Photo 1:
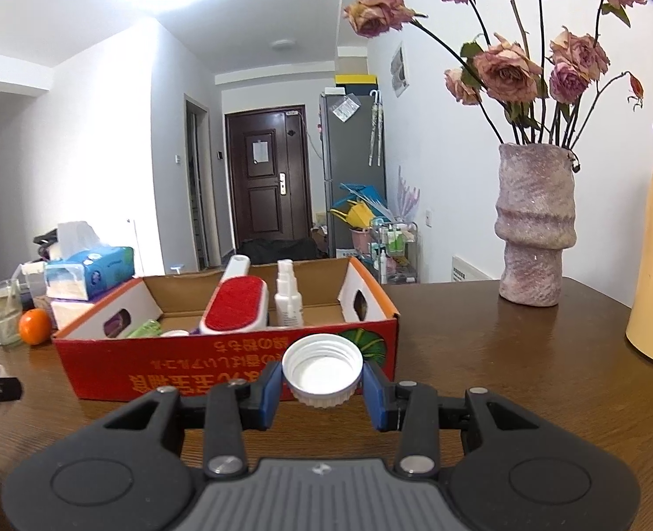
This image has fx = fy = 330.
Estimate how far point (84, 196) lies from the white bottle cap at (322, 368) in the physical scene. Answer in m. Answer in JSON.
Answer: {"answer_m": 3.26}
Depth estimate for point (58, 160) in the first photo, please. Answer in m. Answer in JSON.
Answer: {"answer_m": 2.29}
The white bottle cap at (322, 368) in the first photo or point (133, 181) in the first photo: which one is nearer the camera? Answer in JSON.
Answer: {"answer": "white bottle cap at (322, 368) in the first photo"}
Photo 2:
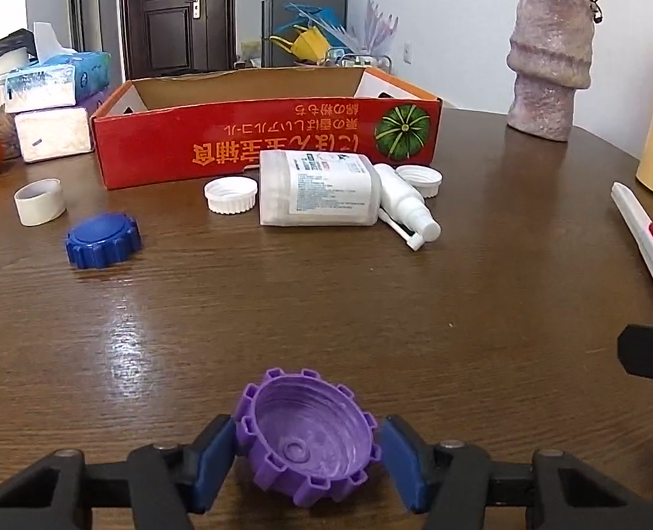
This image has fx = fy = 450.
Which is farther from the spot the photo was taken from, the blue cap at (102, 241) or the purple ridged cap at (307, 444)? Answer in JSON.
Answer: {"answer": "blue cap"}
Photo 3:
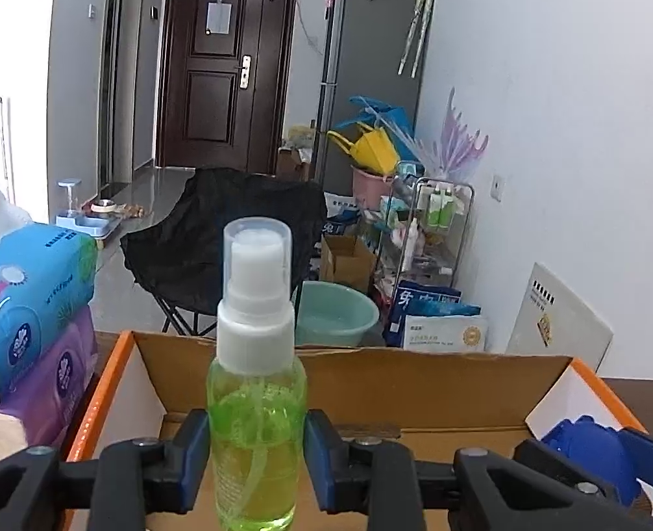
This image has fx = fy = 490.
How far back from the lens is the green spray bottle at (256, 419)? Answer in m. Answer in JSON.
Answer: {"answer_m": 0.13}
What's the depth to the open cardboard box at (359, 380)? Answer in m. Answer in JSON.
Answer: {"answer_m": 0.32}
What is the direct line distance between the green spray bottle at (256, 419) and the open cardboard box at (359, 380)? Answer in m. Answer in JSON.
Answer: {"answer_m": 0.20}
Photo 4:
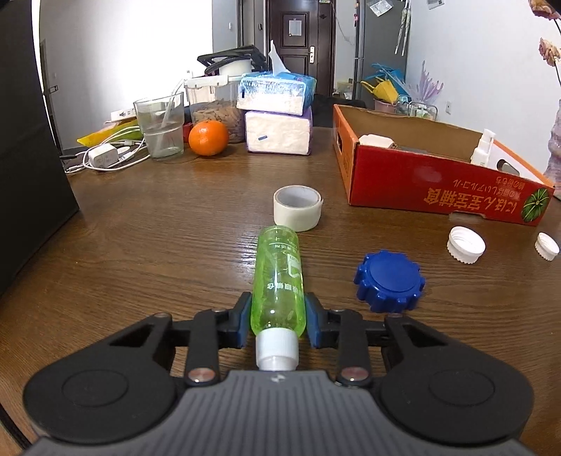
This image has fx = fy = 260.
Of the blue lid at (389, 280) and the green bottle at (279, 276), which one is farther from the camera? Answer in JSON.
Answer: {"answer": "blue lid"}
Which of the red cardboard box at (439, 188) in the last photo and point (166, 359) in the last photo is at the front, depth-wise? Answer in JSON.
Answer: {"answer": "point (166, 359) in the last photo"}
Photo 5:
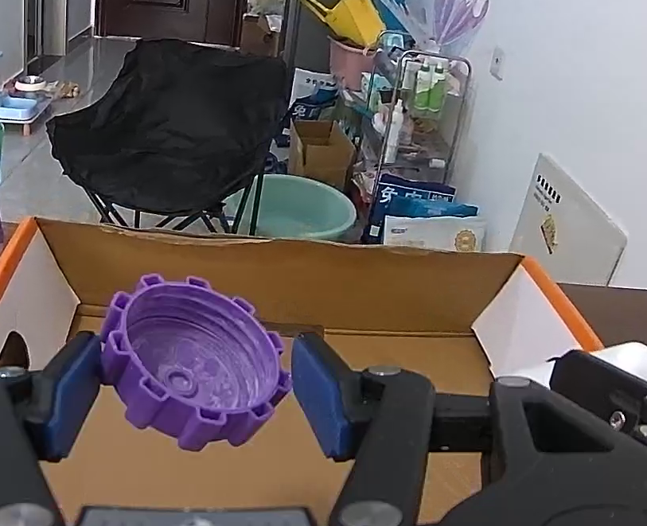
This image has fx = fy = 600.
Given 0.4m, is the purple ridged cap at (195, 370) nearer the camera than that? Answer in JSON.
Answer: {"answer": true}
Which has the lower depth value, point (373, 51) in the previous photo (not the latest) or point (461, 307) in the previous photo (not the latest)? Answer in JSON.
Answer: {"answer": "point (461, 307) in the previous photo (not the latest)"}
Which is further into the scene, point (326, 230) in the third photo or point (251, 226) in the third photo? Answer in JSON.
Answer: {"answer": "point (326, 230) in the third photo"}
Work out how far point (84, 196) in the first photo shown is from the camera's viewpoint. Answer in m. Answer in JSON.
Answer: {"answer_m": 2.39}
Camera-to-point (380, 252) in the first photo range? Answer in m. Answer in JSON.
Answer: {"answer_m": 2.02}
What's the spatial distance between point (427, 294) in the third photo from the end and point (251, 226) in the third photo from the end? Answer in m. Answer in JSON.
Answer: {"answer_m": 1.78}
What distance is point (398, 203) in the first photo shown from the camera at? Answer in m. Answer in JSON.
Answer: {"answer_m": 2.47}
